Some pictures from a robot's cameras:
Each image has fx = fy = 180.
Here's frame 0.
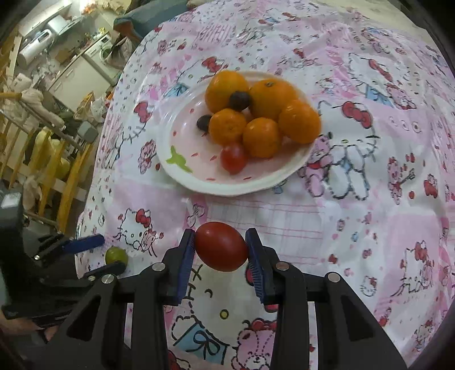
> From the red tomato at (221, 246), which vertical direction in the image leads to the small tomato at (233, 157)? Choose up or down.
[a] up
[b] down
a
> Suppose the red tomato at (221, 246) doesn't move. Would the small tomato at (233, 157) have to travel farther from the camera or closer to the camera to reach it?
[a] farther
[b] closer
b
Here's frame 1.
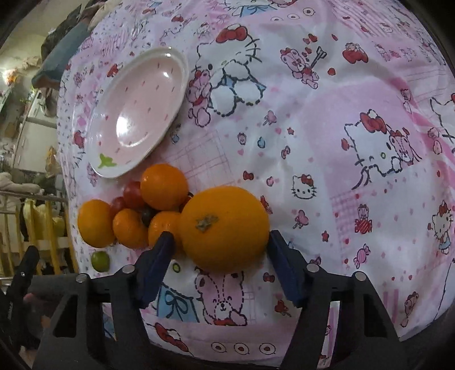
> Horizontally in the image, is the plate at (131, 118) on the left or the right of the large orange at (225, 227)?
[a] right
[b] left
b
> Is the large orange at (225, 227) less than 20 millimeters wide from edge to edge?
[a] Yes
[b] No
b
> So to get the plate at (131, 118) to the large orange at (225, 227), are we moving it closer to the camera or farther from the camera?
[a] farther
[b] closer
b
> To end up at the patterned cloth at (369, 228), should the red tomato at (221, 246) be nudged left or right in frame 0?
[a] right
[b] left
a
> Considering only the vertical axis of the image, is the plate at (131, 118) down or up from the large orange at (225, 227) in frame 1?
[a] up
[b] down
a
